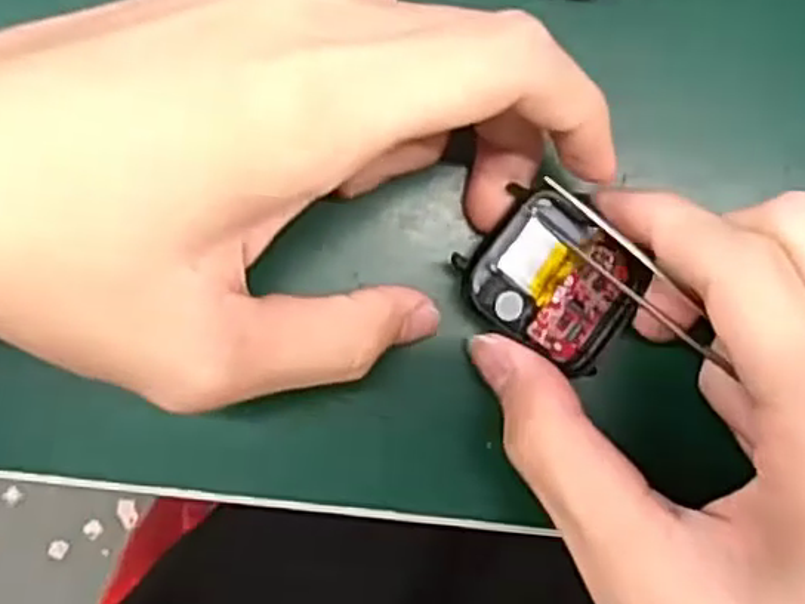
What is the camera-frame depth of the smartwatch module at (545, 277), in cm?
23.9
